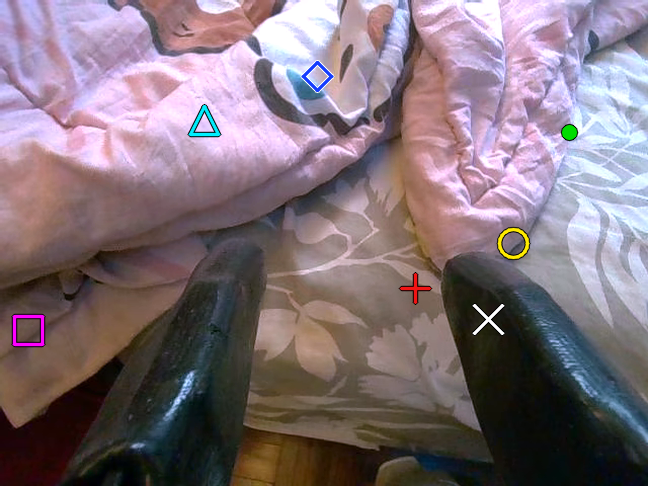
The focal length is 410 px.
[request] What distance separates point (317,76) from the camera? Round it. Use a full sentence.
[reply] The camera sees point (317,76) at a depth of 10 inches.
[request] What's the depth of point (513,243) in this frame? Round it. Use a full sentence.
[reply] The estimated depth of point (513,243) from the camera is 10 inches.
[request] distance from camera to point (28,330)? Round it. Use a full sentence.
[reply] In this image, the depth of point (28,330) is roughly 10 inches.
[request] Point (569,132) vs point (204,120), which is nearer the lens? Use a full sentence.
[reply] Between point (204,120) and point (569,132), the nearer to the camera turns out to be point (204,120).
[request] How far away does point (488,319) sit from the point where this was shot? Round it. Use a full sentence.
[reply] Point (488,319) sits 3 inches from the camera.
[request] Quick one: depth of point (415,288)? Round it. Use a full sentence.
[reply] Measured from the camera, point (415,288) is 10 inches away.
